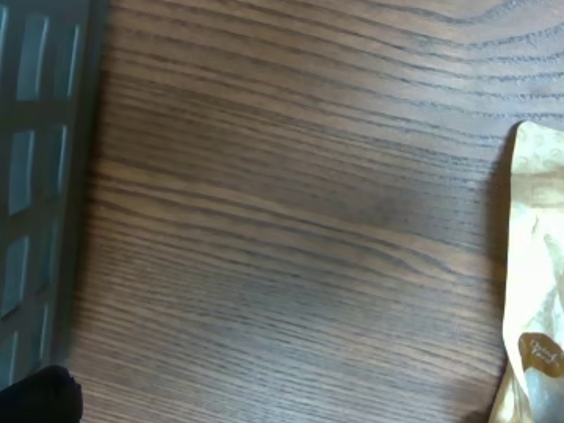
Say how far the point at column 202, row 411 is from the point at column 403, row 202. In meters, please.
0.151

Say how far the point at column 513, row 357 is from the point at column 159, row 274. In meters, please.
0.174

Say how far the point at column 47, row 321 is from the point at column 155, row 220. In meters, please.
0.065

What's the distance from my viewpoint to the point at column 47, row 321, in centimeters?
24.5

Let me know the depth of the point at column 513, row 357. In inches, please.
8.7

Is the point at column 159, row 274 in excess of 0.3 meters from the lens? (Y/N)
N

